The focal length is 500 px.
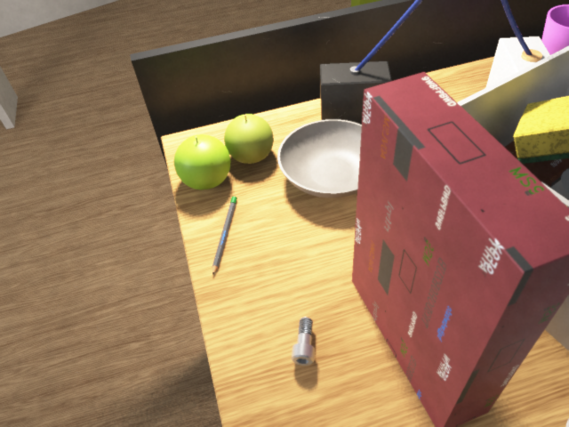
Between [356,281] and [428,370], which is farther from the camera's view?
[356,281]

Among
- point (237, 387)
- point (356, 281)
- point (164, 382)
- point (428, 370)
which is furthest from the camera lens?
point (164, 382)

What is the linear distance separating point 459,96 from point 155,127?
524mm

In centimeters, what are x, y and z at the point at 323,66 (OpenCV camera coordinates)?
(6.0, -22.9, 77.1)

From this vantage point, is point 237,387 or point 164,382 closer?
point 237,387

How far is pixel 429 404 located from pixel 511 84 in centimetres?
37.8

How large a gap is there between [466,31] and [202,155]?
562 millimetres

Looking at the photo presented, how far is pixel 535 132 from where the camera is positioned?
0.522m

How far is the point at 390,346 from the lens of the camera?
54.8cm

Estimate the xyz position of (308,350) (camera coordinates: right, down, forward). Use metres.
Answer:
(0.025, 0.147, 0.532)

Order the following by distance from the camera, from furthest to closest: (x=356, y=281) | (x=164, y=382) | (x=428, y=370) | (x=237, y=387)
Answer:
(x=164, y=382) > (x=356, y=281) > (x=237, y=387) > (x=428, y=370)

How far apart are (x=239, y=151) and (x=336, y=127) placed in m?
0.156

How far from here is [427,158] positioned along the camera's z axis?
0.344m

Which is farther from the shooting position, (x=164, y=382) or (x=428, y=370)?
(x=164, y=382)

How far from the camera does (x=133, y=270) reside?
168.6 centimetres

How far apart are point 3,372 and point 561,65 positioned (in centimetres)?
160.0

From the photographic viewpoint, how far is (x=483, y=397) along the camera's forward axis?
0.447m

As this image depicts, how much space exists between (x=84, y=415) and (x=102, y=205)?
2.652 ft

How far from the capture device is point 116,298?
1.618 metres

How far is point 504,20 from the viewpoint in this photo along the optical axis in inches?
36.14

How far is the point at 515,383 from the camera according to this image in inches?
20.37

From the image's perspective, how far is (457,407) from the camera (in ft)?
1.442

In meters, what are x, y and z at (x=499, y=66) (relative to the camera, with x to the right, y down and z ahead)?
(0.336, -0.230, 0.775)
